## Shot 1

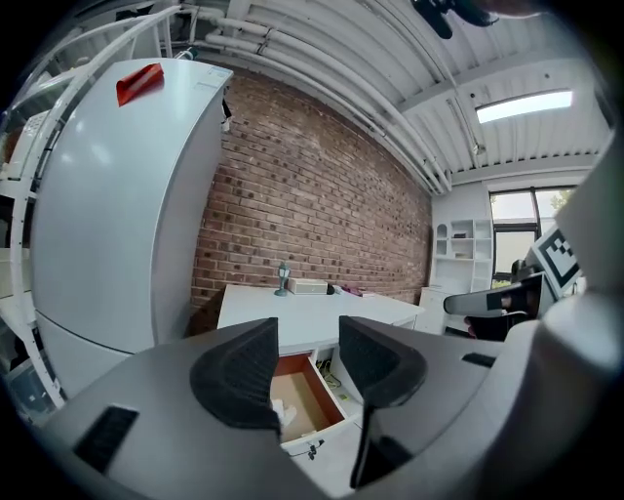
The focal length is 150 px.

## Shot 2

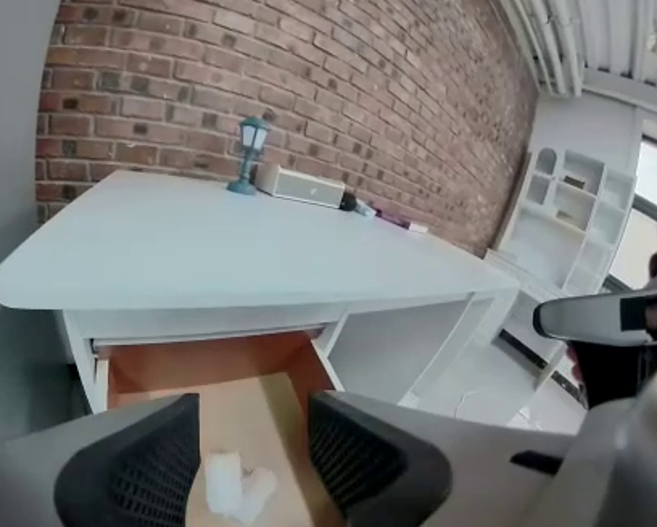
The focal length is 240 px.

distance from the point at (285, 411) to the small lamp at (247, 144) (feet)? approx 1.8 feet
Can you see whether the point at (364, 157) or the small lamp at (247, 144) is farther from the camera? The point at (364, 157) lies farther out.
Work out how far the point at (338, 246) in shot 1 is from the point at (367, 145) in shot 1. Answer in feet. 4.1 feet or so.
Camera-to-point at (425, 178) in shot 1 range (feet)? Around 6.6 feet.
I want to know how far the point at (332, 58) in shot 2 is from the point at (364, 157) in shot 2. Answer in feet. It's about 1.2 feet.
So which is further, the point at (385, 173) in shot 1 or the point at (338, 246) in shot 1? It's the point at (385, 173) in shot 1.
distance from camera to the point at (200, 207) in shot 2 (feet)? Roughly 1.0 feet.
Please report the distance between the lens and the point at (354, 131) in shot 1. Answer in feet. Approximately 4.4 feet.
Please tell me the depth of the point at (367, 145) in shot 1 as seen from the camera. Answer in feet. It's roughly 4.7 feet from the lens.
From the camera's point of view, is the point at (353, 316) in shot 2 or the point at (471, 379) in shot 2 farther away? Probably the point at (471, 379) in shot 2.
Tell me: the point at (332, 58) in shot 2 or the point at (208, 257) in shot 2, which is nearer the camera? Should be the point at (208, 257) in shot 2.
